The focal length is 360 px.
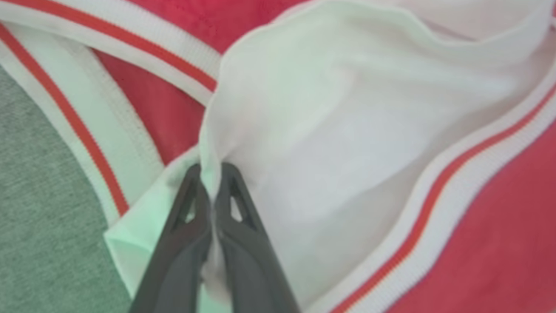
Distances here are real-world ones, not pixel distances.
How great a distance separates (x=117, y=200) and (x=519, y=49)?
5.32 inches

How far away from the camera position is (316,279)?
12.0 centimetres

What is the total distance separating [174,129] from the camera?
0.108 meters

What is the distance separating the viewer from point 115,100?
4.02 inches

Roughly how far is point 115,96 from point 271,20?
55 millimetres

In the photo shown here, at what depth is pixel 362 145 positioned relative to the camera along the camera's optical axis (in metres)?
0.121

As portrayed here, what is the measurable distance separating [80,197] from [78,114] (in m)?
0.027

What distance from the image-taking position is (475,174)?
0.126 metres

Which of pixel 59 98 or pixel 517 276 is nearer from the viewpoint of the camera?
pixel 59 98

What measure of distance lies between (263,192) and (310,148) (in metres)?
0.020

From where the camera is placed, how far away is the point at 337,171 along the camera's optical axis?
120 mm

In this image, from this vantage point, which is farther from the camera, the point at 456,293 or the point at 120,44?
the point at 456,293

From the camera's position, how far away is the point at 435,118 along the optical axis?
0.127 meters

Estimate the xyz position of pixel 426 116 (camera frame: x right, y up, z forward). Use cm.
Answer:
(4.7, 1.3, 12.6)

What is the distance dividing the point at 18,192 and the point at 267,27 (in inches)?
3.60

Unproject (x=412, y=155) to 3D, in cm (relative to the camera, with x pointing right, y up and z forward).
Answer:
(4.2, 0.1, 12.6)

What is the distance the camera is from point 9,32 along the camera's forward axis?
3.61 inches

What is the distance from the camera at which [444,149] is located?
0.416 feet

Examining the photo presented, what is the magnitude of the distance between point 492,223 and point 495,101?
4.1 cm

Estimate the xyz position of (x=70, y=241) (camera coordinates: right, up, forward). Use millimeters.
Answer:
(-65, -27, 109)
